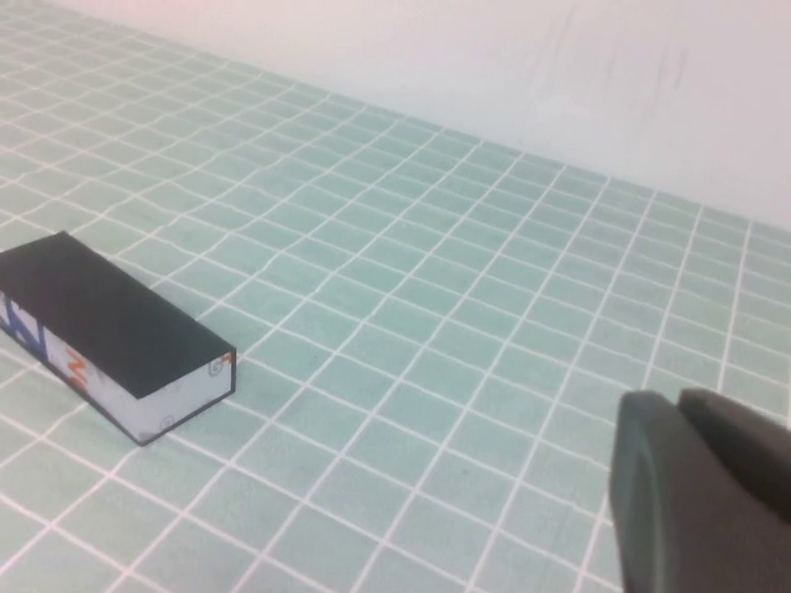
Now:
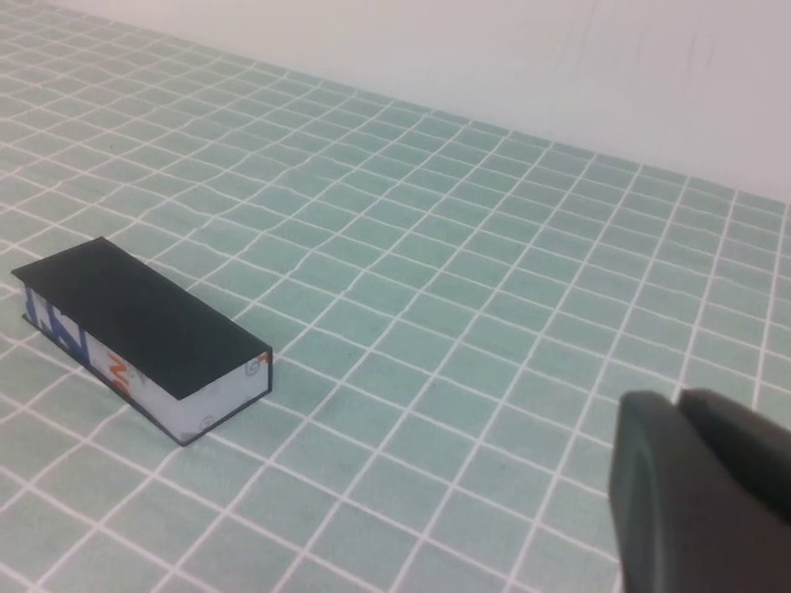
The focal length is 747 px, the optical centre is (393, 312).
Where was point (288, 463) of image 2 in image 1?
[249, 466]
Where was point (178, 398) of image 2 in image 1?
[137, 397]
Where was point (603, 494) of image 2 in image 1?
[563, 501]
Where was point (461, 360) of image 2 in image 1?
[427, 365]
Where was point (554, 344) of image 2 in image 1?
[519, 351]
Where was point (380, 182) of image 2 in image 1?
[351, 185]
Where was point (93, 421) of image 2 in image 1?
[49, 419]
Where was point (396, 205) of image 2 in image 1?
[366, 209]
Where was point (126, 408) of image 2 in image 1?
[84, 406]
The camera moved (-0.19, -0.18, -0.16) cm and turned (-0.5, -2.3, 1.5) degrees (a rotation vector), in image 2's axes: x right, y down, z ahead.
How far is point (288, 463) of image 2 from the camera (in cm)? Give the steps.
Match in image 1: (249, 466)
Lens distortion: small
With the camera's turn undone = (249, 466) rotated by (0.5, 2.3, -1.5) degrees = (284, 461)
Shift in x = 284 - 288 = -4 px, too small to triangulate
Depth: about 42.7 cm
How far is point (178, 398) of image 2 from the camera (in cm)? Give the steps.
Match in image 1: (137, 397)
Lens distortion: small
With the camera's turn undone = (137, 397) rotated by (0.5, 2.3, -1.5) degrees = (172, 396)
Shift in x = 172 - 178 = -6 px, too small to triangulate
Depth: about 40.4 cm
